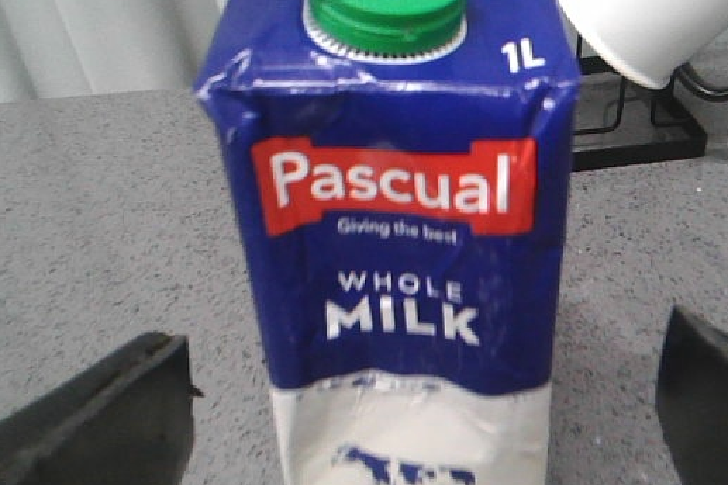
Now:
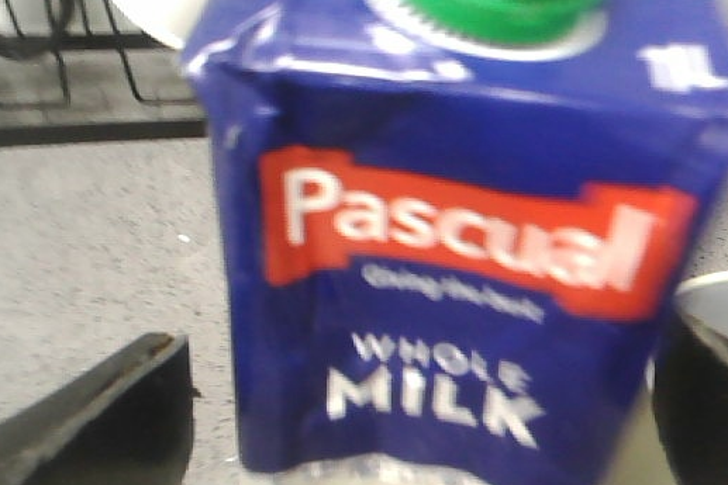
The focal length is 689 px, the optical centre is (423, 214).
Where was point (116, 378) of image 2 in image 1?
on the gripper
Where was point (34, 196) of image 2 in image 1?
hidden
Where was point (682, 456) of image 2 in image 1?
on the gripper
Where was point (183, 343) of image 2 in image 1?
on the gripper
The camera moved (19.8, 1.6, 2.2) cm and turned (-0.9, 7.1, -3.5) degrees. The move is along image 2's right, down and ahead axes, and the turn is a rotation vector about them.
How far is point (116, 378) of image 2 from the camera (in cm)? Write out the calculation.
In image 1: it moves with the camera, so can't triangulate
Estimated depth: about 8.2 cm
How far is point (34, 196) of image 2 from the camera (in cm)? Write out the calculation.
In image 1: hidden, so can't triangulate
Estimated depth: about 36.8 cm
